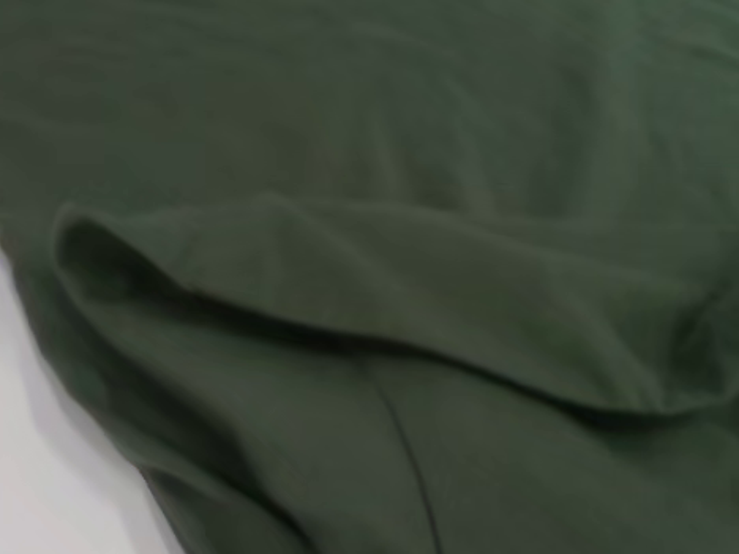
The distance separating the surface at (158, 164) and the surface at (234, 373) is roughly 104 mm.
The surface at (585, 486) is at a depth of 247 mm.
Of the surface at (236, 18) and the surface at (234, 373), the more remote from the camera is the surface at (236, 18).
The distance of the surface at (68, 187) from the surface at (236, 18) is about 137 mm.
